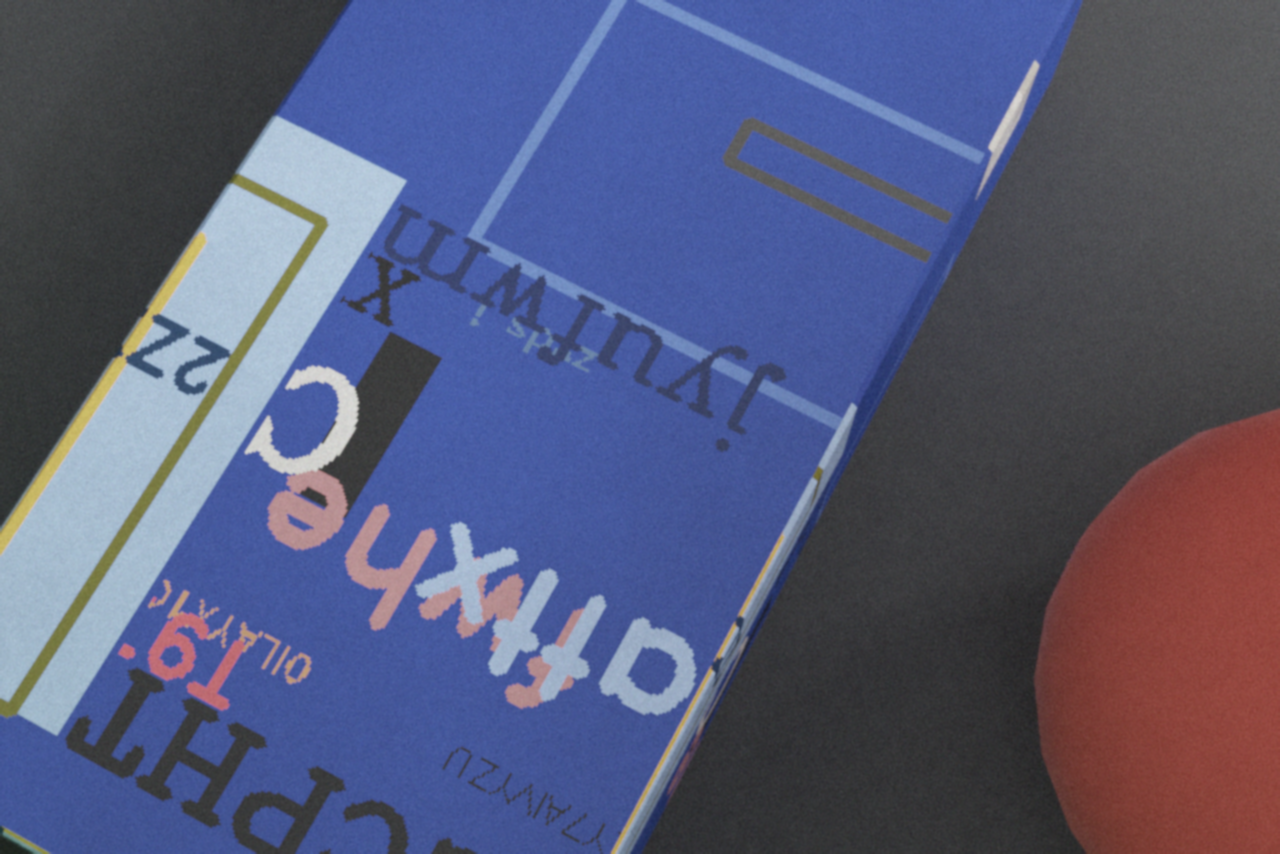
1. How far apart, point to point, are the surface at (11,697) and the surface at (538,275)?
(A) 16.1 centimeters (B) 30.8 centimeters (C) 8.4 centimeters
C
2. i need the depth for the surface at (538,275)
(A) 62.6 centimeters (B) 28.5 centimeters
B
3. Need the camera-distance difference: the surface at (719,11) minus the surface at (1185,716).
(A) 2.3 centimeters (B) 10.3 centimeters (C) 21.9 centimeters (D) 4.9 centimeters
D
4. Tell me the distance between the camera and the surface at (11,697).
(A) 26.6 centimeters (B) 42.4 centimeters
A
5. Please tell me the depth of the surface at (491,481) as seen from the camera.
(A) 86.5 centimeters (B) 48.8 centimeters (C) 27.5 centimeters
C
